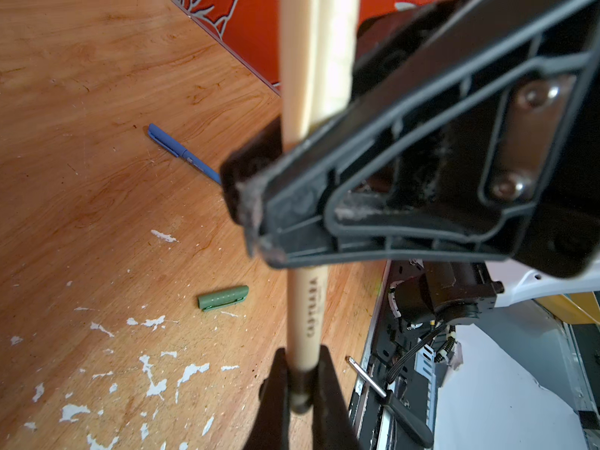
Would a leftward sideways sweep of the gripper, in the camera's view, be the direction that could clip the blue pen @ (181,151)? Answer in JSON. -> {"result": "yes"}
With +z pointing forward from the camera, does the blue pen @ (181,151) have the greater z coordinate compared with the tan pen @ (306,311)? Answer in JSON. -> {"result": "yes"}
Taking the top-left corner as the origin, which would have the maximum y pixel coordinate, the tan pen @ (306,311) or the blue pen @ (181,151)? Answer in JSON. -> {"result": "the tan pen"}
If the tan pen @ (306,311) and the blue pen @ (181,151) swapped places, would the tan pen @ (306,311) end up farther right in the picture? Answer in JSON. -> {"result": "no"}
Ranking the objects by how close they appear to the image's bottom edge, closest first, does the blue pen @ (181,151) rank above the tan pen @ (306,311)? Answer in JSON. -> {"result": "no"}
